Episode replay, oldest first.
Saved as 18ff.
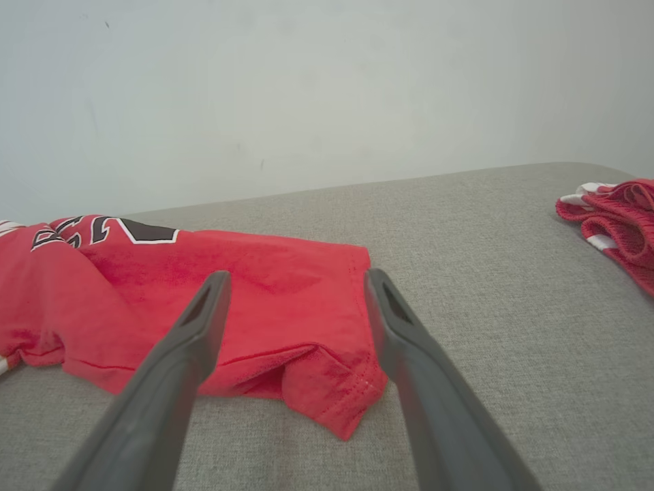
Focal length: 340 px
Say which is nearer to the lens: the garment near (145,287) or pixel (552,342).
Pixel (552,342) is closer to the camera.
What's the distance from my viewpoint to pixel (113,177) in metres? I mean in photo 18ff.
0.604 m or so.
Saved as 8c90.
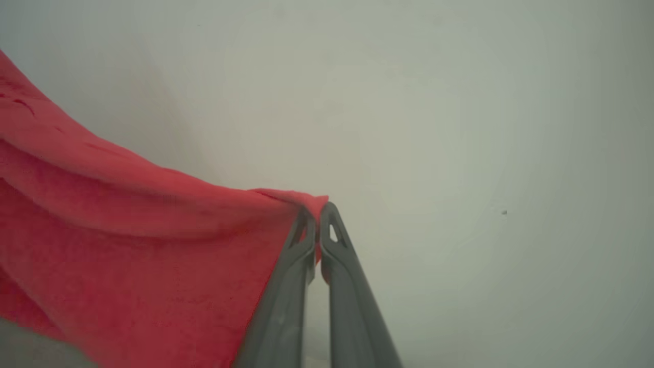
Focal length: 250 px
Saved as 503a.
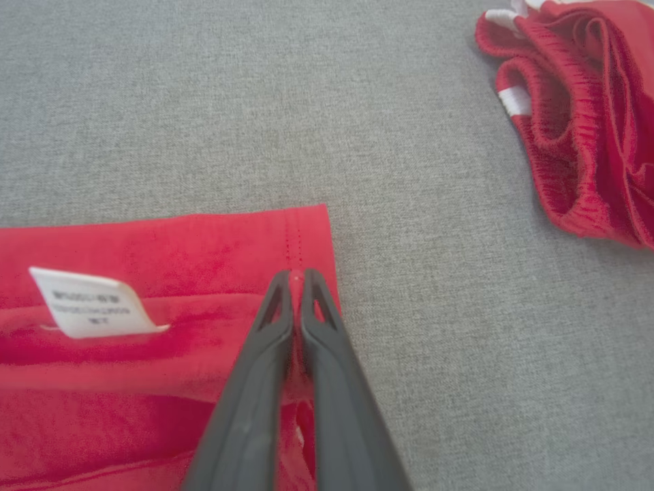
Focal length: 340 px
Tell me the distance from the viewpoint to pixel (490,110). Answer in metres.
Looks like 0.183 m.
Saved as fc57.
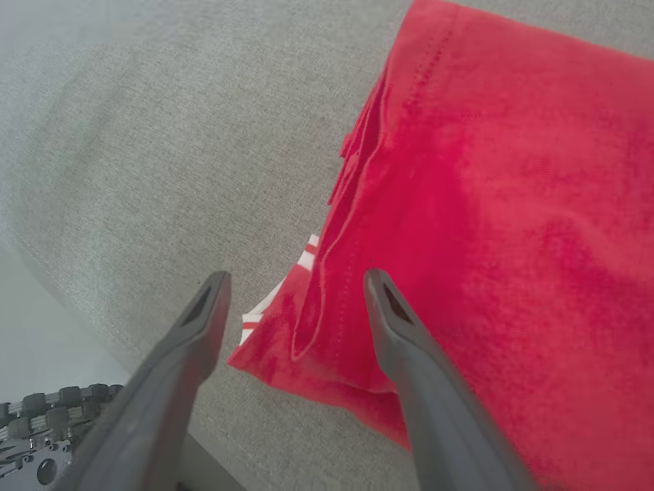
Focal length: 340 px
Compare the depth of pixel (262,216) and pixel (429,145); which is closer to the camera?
Pixel (429,145) is closer to the camera.
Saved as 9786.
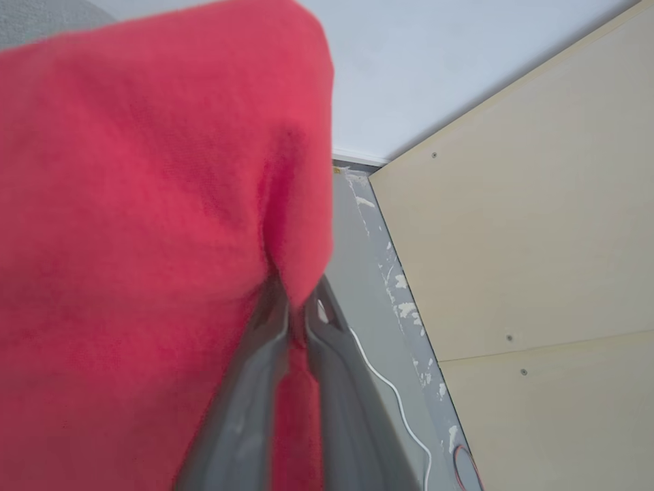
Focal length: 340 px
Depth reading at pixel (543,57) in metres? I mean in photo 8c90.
The camera is 0.276 m from pixel (543,57).
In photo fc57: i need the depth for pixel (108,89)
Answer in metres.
About 0.230 m.
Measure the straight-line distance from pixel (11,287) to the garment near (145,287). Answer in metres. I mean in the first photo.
Somewhere around 0.104 m.
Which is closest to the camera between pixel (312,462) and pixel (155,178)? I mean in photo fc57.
I'd say pixel (312,462).
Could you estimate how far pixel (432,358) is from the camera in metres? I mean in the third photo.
Looks like 0.134 m.
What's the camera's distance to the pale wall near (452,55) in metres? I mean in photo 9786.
Looks like 0.575 m.
